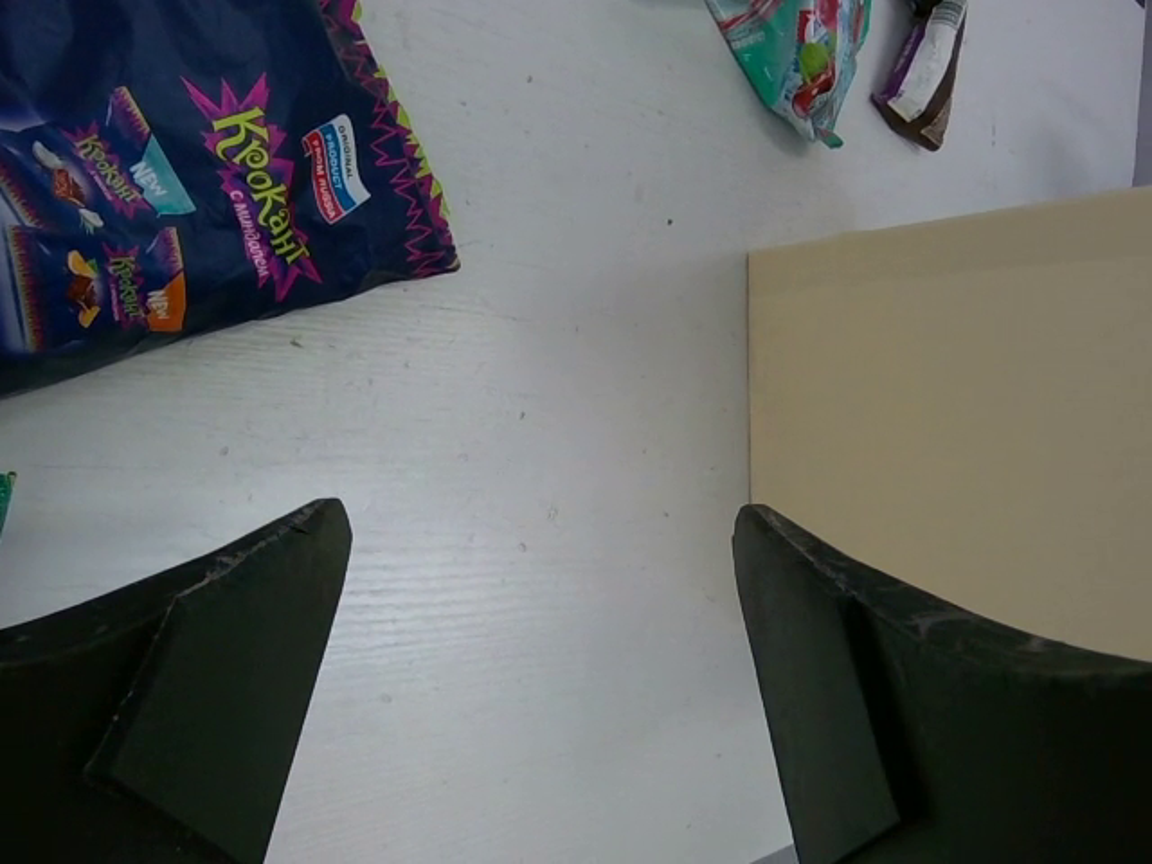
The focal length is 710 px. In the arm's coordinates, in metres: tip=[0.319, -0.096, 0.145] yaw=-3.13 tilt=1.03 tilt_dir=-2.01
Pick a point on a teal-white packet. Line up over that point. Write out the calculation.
Teal-white packet: at (791, 45)
Spot straight below the gripper: (339, 485)
Gap right in the image ≈ 0.202 m
Gap up in the image ≈ 0.205 m
Image right, in the arm's axes = (cos(yaw), sin(yaw)) = (cos(-3.13), sin(-3.13)) = (-1.000, -0.012)
Image up, in the arm's axes = (-sin(yaw), cos(yaw)) = (0.012, -1.000)
Move = gap right × image right + gap up × image up = 0.202 × (-1.000, -0.012) + 0.205 × (0.012, -1.000) = (-0.200, -0.207) m
Target = tip + move = (0.319, -0.096) + (-0.200, -0.207) = (0.119, -0.303) m
Length of the move = √((-0.200)² + (-0.207)²) = 0.288 m
Lined up to begin with (within 0.02 m)? 0.288 ≥ 0.02, so no
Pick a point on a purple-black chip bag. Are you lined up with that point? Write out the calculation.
Purple-black chip bag: at (162, 198)
Spot straight below the gripper: (339, 485)
Gap right in the image ≈ -0.061 m
Gap up in the image ≈ 0.079 m
Image right, in the arm's axes = (cos(yaw), sin(yaw)) = (cos(-3.13), sin(-3.13)) = (-1.000, -0.012)
Image up, in the arm's axes = (-sin(yaw), cos(yaw)) = (0.012, -1.000)
Move = gap right × image right + gap up × image up = -0.061 × (-1.000, -0.012) + 0.079 × (0.012, -1.000) = (0.062, -0.078) m
Target = tip + move = (0.319, -0.096) + (0.062, -0.078) = (0.381, -0.174) m
Length of the move = √(0.062² + (-0.078)²) = 0.100 m
Lined up (within 0.02 m)? 0.100 ≥ 0.02, so no
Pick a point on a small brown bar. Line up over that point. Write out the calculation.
Small brown bar: at (922, 72)
Spot straight below the gripper: (339, 485)
Gap right in the image ≈ 0.328 m
Gap up in the image ≈ 0.231 m
Image right, in the arm's axes = (cos(yaw), sin(yaw)) = (cos(-3.13), sin(-3.13)) = (-1.000, -0.012)
Image up, in the arm's axes = (-sin(yaw), cos(yaw)) = (0.012, -1.000)
Move = gap right × image right + gap up × image up = 0.328 × (-1.000, -0.012) + 0.231 × (0.012, -1.000) = (-0.325, -0.235) m
Target = tip + move = (0.319, -0.096) + (-0.325, -0.235) = (-0.006, -0.331) m
Length of the move = √((-0.325)² + (-0.235)²) = 0.401 m
Lined up to begin with (within 0.02 m)? 0.401 ≥ 0.02, so no
